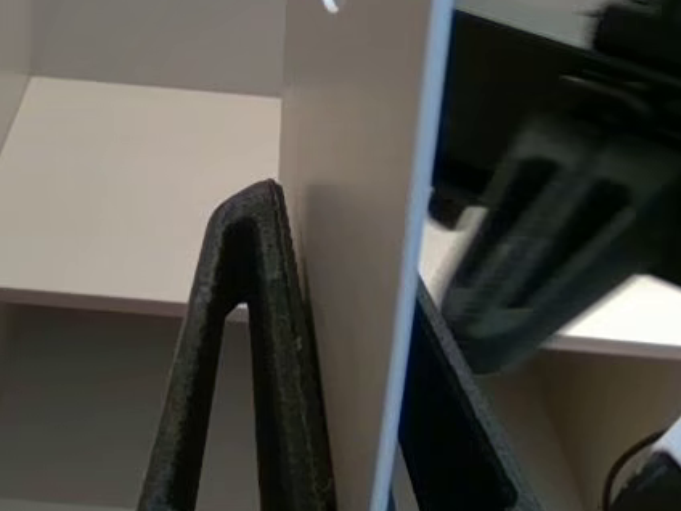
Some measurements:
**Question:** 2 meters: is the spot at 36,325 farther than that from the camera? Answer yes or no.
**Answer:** no

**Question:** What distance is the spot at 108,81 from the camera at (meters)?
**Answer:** Roughly 1.33 meters.

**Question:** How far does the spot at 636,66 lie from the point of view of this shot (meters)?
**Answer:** Looks like 0.26 meters.

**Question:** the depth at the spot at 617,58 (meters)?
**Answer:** The camera is 0.26 meters from the spot at 617,58.

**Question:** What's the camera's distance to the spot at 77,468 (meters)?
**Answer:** The camera is 1.22 meters from the spot at 77,468.

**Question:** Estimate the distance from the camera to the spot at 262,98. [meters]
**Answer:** 1.37 meters from the camera.

